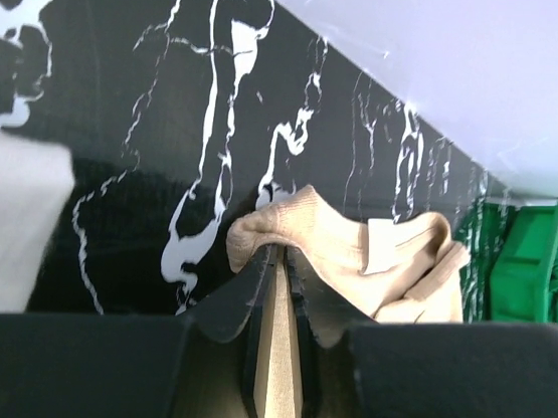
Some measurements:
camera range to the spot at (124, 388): 3 centimeters
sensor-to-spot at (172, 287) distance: 12 centimeters
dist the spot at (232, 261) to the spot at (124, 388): 11 centimeters
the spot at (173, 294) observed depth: 12 centimeters
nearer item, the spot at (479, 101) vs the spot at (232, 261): The spot at (232, 261)
